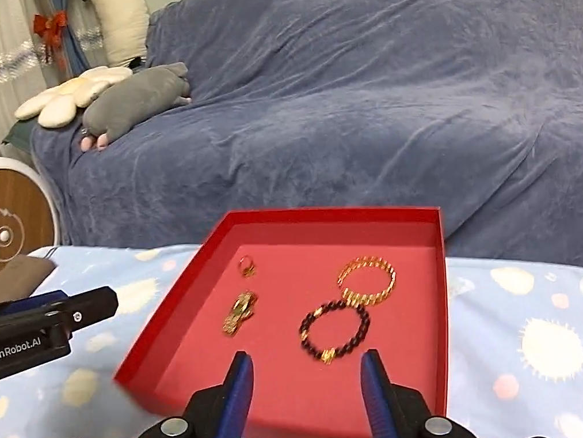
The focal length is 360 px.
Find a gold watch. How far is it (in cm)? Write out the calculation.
Position in the image: (239, 313)
Edges: (229, 335), (253, 291)
Apparent size = √((253 - 229)² + (335 - 291)²) = 50 px
True size ≈ 4.9 cm
Depth = focal length · true size / apparent size = 360 · 4.9 / 50 = 35.3 cm
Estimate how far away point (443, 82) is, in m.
0.839
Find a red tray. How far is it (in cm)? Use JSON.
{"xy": [444, 354], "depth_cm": 22.0}
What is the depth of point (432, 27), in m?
0.852
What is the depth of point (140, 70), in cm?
136.5
